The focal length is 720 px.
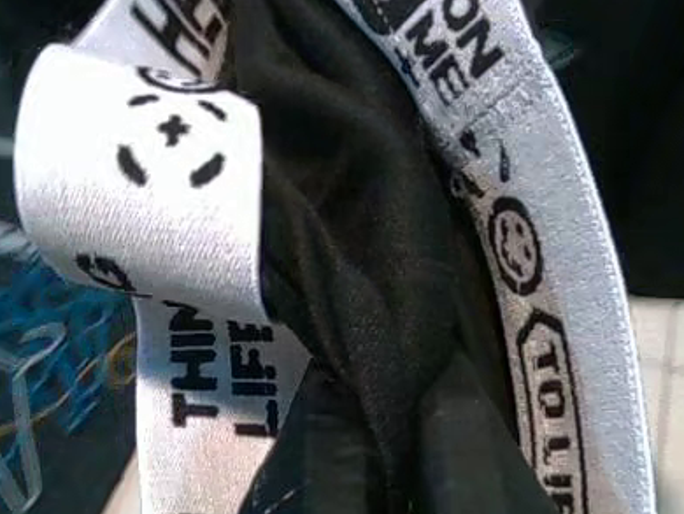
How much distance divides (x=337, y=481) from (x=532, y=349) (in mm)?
43

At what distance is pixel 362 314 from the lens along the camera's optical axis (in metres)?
0.081

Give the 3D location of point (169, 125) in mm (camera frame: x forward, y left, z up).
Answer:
(112, 28, 21)

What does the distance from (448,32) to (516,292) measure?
37mm

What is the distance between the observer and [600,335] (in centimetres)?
9.2

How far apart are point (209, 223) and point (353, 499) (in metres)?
0.047

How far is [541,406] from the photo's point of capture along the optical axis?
0.100 metres

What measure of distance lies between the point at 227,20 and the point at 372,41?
0.029 metres

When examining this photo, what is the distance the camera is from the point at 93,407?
3.050ft

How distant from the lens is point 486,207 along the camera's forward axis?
0.100 m

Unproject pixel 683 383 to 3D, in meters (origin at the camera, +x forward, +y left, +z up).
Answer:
(0.889, -0.415, -0.155)

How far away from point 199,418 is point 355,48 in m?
0.065

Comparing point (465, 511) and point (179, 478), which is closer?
point (465, 511)

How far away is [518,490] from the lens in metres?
0.067

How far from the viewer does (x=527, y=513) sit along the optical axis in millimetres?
66

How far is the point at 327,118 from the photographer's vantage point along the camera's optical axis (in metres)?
0.104

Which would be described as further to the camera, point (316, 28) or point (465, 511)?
point (316, 28)

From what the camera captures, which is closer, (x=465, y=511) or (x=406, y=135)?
(x=465, y=511)

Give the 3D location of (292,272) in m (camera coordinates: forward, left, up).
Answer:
(0.090, 0.006, -0.002)

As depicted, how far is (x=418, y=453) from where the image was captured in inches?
2.76

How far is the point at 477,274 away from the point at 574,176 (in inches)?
0.75
